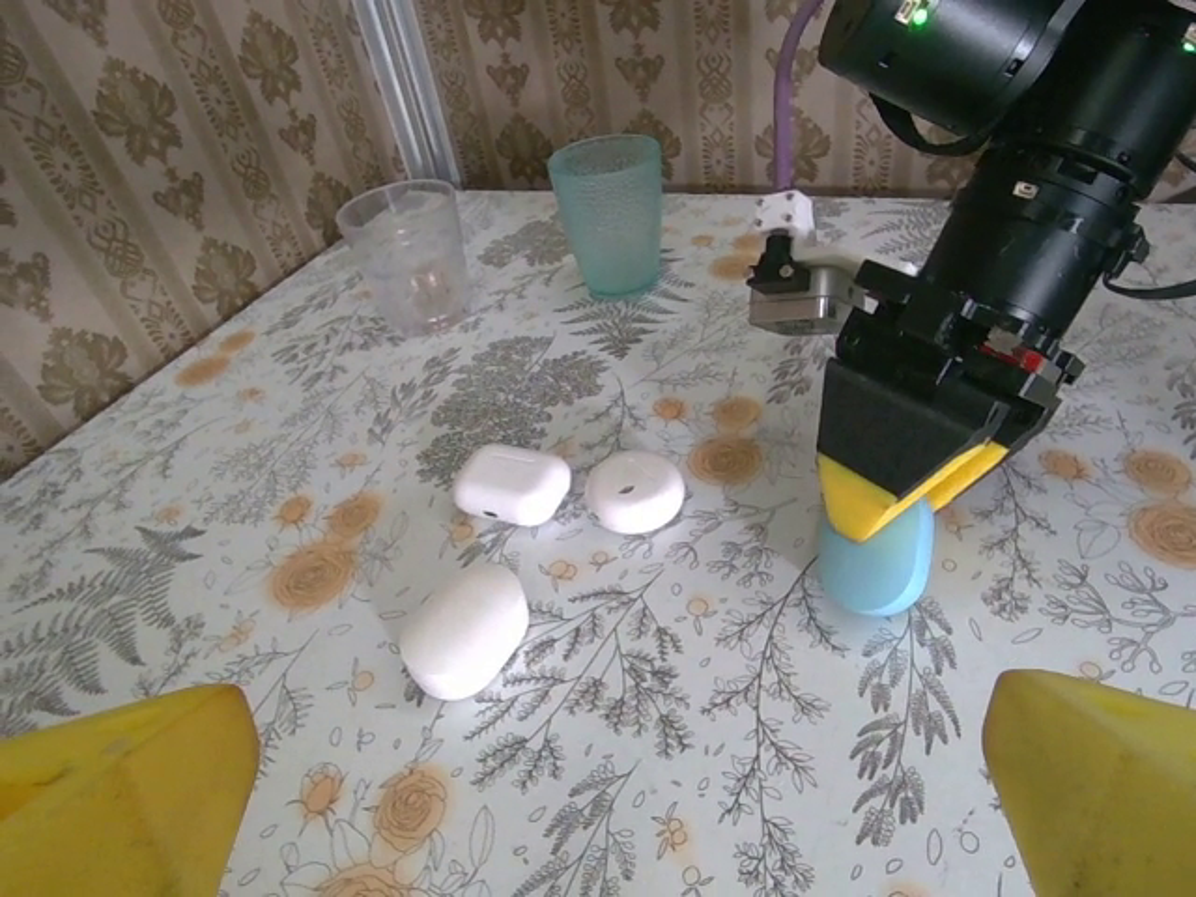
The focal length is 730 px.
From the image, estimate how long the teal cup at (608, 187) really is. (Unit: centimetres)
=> 11.3 centimetres.
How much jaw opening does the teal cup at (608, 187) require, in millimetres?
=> 69 millimetres.
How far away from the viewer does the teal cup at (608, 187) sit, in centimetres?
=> 47.4 centimetres.
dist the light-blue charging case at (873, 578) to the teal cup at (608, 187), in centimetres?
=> 30.7 centimetres.
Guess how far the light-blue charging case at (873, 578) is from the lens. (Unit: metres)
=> 0.289 metres.
